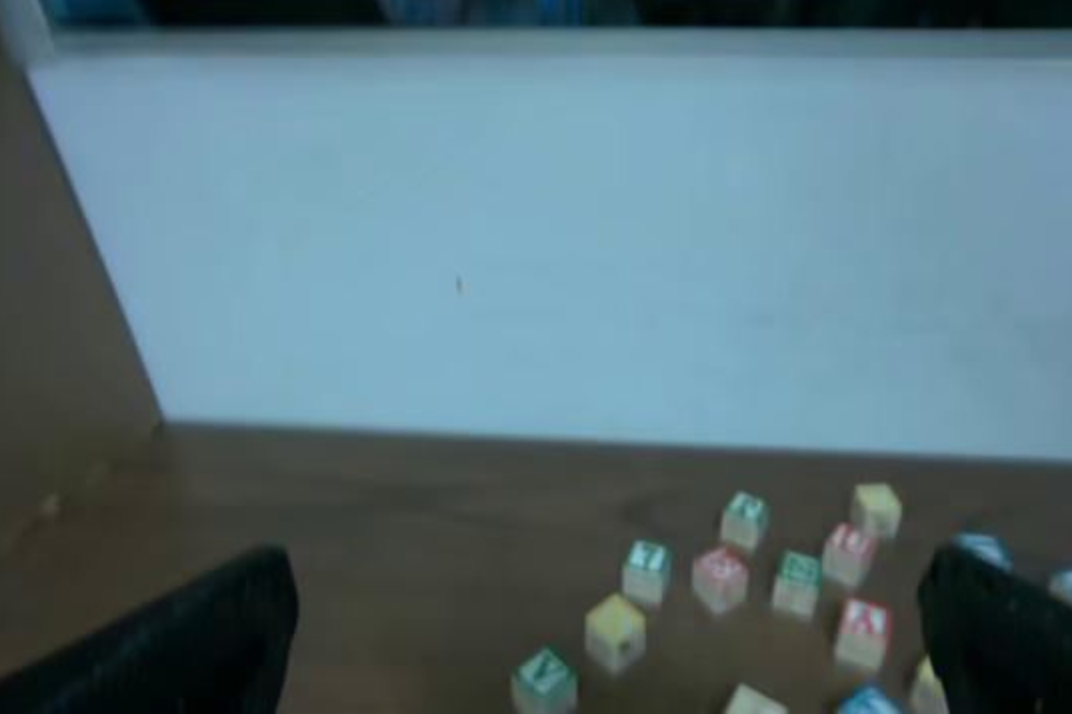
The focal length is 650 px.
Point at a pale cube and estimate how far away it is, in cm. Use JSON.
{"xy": [543, 683], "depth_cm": 39.8}
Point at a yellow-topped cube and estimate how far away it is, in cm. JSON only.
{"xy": [613, 623], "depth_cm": 43.8}
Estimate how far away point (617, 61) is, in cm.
50.4
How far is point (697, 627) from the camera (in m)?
0.47
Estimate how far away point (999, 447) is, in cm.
63.9
